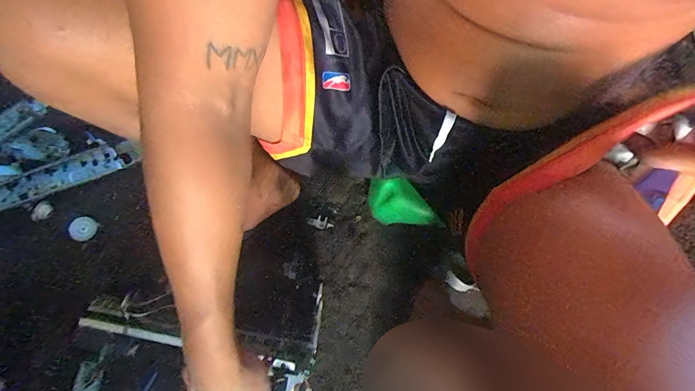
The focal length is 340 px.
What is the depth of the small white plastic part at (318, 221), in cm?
68.6
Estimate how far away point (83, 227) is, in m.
0.691
